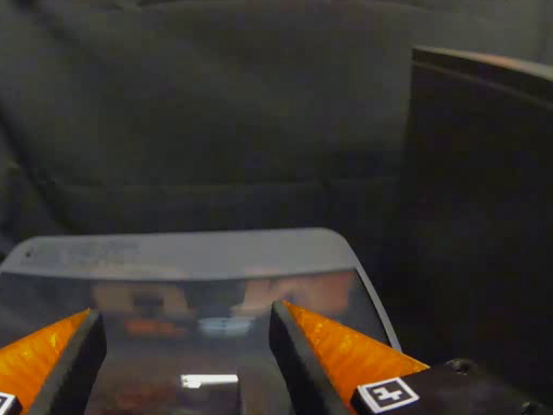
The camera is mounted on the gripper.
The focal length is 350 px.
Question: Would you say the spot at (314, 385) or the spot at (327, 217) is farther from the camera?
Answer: spot at (327, 217)

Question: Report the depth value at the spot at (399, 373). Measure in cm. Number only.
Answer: 9.9

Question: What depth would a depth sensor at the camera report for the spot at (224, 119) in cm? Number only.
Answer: 59.3

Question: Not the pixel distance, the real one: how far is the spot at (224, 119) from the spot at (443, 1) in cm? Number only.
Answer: 50.5

